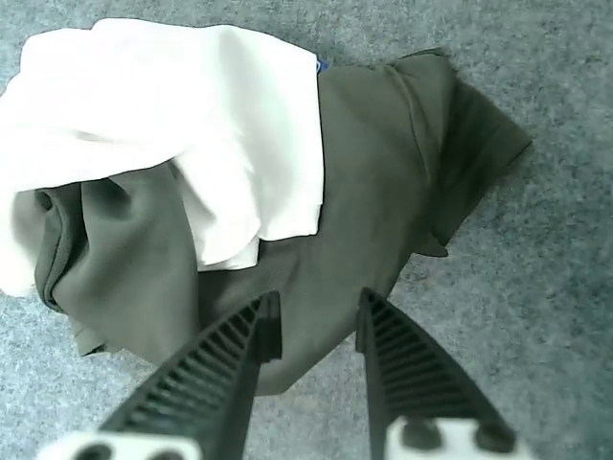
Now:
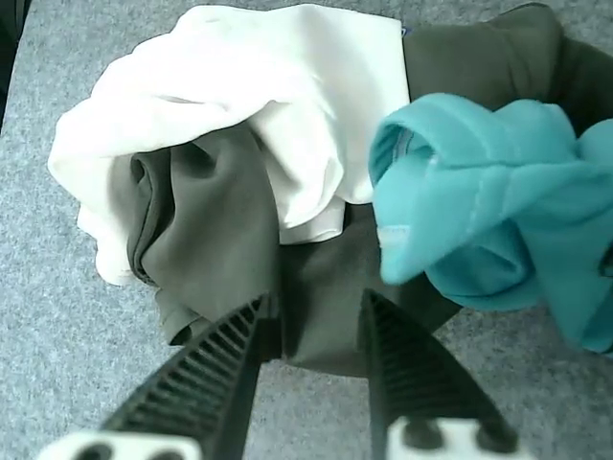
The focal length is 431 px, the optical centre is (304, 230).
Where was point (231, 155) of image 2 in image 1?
[147, 193]
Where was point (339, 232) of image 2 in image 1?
[254, 263]
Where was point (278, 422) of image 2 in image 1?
hidden
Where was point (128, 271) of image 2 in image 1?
[34, 286]
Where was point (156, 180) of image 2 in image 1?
[67, 215]
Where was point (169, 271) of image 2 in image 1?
[84, 305]
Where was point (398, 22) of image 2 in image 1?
[314, 55]
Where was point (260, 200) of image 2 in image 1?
[178, 241]
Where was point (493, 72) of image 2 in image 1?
[395, 123]
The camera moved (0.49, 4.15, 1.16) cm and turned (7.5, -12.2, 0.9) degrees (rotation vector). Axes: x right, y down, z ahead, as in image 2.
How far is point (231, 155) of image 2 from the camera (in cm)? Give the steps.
Same point in image 1: (147, 193)
Lens distortion: small
With the camera's turn undone = (147, 193) rotated by (-7.5, 12.2, -0.9) degrees = (245, 252)
Disparity in y = 252 − 155 = 97 px
Pixels from centre = 252 − 230 = 22 px
Depth = (focal length × move down − pixels from centre × move ahead) / disparity = (431 × 4.15 − 22 × 1.16) / 97 = (1788.65 − 25.52) / 97 = 1763.13 / 97 = 18.2 cm
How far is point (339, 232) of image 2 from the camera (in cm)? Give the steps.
Same point in image 1: (254, 263)
Lens distortion: small
With the camera's turn undone = (254, 263) rotated by (-7.5, 12.2, -0.9) degrees = (347, 321)
Disparity in y = 321 − 232 = 89 px
Pixels from centre = 321 − 230 = 91 px
Depth = (focal length × move down − pixels from centre × move ahead) / disparity = (431 × 4.15 − 91 × 1.16) / 89 = (1788.65 − 105.56) / 89 = 1683.09 / 89 = 18.9 cm
